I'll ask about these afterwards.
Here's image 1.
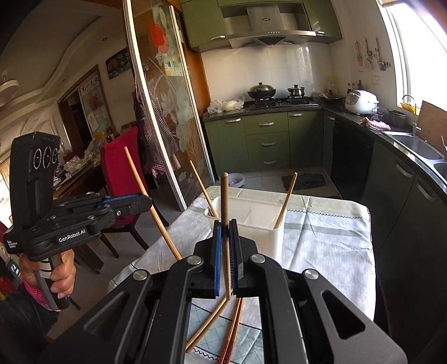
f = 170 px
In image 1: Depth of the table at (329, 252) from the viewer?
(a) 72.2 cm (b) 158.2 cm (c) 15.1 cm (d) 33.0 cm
(d) 33.0 cm

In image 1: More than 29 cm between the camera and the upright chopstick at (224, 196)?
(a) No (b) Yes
(a) No

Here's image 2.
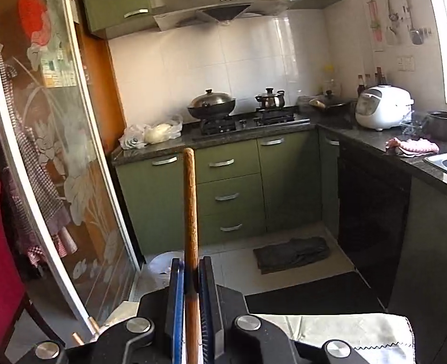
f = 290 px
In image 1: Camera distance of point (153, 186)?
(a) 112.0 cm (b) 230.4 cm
(b) 230.4 cm

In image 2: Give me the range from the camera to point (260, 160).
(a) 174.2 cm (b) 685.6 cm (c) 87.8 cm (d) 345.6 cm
(a) 174.2 cm

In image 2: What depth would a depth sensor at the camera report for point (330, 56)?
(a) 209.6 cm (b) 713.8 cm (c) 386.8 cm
(a) 209.6 cm

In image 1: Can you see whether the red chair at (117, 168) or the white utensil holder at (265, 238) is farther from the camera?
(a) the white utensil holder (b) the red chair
(b) the red chair

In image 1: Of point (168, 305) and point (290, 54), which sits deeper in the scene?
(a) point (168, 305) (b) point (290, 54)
(b) point (290, 54)

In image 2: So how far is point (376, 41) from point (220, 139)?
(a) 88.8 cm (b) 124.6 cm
(b) 124.6 cm

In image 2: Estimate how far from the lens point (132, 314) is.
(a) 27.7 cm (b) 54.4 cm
(b) 54.4 cm

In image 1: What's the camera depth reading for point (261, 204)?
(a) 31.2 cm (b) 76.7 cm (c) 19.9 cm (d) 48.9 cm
(a) 31.2 cm

